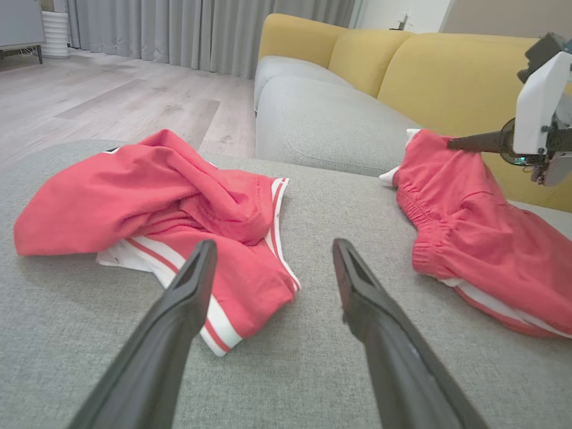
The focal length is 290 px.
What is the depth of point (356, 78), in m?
1.800
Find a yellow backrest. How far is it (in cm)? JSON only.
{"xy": [450, 87], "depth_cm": 97.9}
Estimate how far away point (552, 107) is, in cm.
23.1
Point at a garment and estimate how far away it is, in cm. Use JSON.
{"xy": [143, 200], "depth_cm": 18.1}
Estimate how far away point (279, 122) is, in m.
0.781
